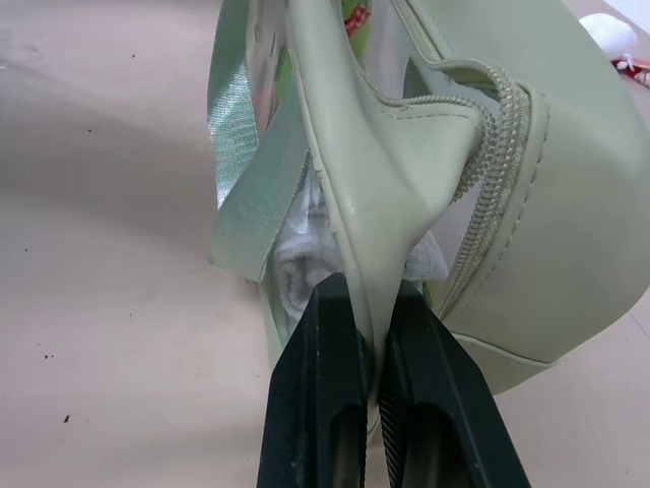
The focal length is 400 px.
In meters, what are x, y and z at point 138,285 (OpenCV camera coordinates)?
(-0.091, 0.021, 0.201)

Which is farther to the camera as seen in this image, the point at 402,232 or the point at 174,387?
the point at 174,387

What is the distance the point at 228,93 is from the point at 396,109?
0.392ft

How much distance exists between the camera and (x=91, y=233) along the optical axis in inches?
8.37

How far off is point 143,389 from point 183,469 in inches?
1.47

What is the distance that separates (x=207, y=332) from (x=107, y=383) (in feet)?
0.154

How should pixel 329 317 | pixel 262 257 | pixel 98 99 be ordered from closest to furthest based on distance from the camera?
1. pixel 329 317
2. pixel 262 257
3. pixel 98 99

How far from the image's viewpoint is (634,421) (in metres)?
0.207

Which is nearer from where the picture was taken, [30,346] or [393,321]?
[393,321]

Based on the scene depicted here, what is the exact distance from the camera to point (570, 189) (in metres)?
0.078

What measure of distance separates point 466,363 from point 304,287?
78 millimetres

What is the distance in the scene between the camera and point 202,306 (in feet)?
0.659

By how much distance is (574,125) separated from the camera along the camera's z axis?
2.95 inches

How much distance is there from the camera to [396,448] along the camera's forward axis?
66mm

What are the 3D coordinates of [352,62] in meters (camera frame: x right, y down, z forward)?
(0.007, -0.039, 0.086)

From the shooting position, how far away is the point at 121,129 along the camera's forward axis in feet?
0.858

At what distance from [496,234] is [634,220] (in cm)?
3.0

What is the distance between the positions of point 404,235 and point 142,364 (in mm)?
153

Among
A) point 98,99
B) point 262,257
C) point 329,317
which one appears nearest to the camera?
point 329,317

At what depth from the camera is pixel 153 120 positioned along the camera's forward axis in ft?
0.893

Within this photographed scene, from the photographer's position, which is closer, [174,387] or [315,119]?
[315,119]

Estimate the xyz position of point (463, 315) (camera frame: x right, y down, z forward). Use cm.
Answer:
(3.4, 1.7, 9.3)

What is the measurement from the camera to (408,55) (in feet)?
0.322
